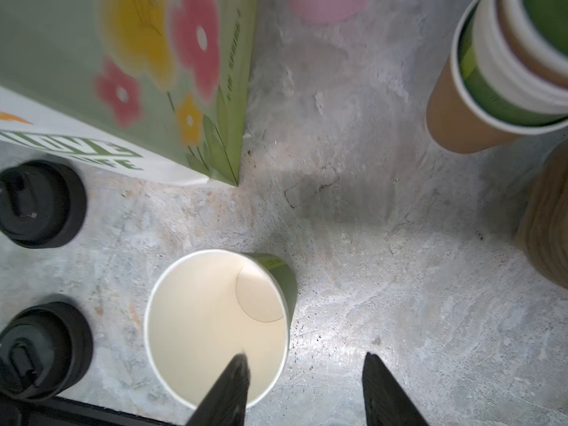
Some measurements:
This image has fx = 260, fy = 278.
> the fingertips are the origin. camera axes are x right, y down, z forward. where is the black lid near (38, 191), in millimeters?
(-269, -81, 164)
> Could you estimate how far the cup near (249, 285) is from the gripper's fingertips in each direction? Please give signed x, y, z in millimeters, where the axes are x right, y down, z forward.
(-53, 8, 159)
